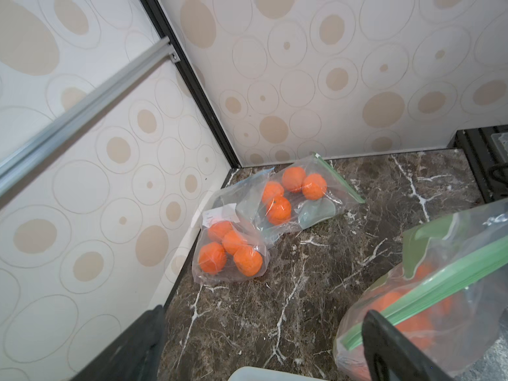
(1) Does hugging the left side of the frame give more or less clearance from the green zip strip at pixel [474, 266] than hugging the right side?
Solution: more
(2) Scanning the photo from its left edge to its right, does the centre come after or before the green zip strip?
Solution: before
